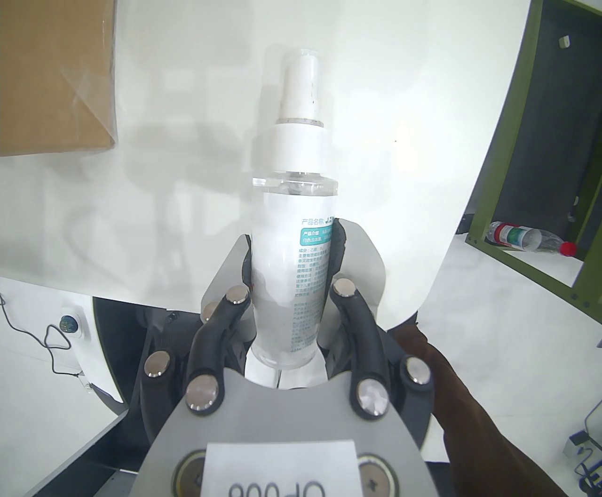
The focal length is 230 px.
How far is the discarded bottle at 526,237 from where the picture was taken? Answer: 0.56 m
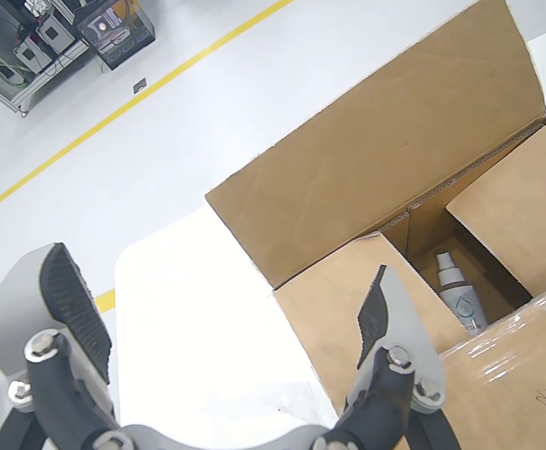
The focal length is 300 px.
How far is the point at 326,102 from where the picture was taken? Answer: 1.48 m
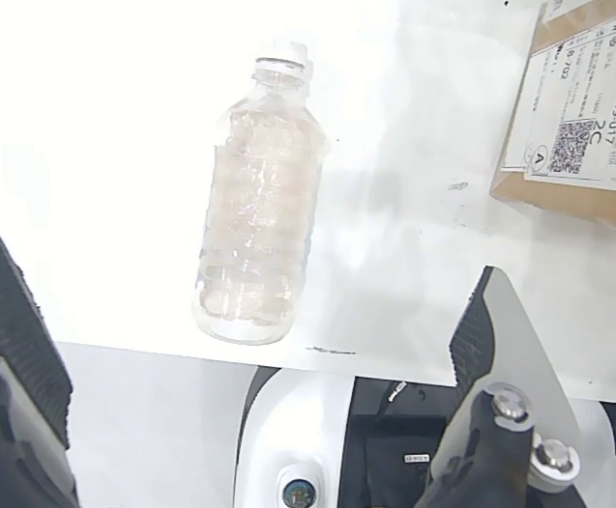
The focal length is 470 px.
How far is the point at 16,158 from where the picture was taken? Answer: 0.30 m
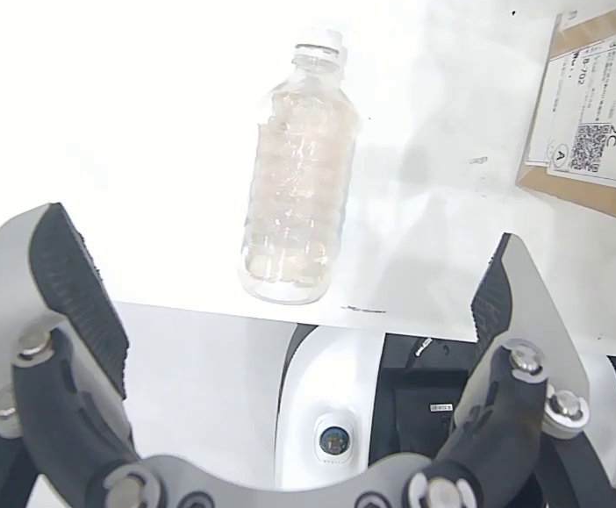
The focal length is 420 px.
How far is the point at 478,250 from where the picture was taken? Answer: 0.34 m
